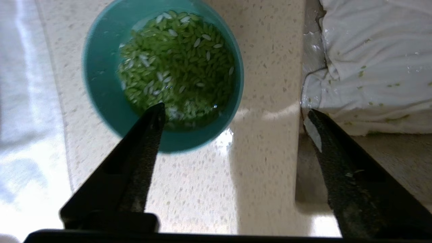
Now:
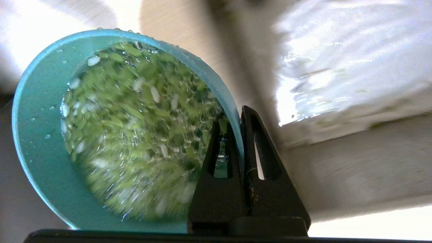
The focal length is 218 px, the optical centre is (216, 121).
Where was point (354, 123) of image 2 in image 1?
[355, 125]
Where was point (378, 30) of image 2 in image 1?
[410, 39]
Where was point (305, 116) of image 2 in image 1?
[312, 106]
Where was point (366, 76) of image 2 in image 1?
[382, 82]
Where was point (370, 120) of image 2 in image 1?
[370, 127]
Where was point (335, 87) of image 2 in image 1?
[351, 84]
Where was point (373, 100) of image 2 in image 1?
[380, 107]
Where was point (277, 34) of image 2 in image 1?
[320, 5]
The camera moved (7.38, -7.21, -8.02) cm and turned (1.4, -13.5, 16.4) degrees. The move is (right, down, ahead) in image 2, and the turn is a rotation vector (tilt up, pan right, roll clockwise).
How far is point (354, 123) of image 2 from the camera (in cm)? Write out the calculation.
In image 1: (355, 125)
Lens distortion: small
Without the rotation = (355, 125) rotated by (-1.4, 13.5, -16.4) degrees = (436, 76)
Disparity in x = 436 − 354 = 82 px
Pixels from centre = 436 − 216 = 220 px
Depth = (focal length × move right − pixels from centre × move ahead) ÷ disparity = (218 × 7.38 − 220 × (-8.02)) ÷ 82 = (1608.84 − (-1764.4)) ÷ 82 = 3373.24 ÷ 82 = 41.1 cm
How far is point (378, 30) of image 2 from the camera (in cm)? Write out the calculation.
In image 1: (410, 39)
Lens distortion: small
Without the rotation = (410, 39) rotated by (-1.4, 13.5, -16.4) degrees = (480, -50)
Disparity in x = 480 − 378 = 102 px
Pixels from centre = 480 − 216 = 264 px
Depth = (focal length × move right − pixels from centre × move ahead) ÷ disparity = (218 × 7.38 − 264 × (-8.02)) ÷ 102 = (1608.84 − (-2117.28)) ÷ 102 = 3726.12 ÷ 102 = 36.5 cm
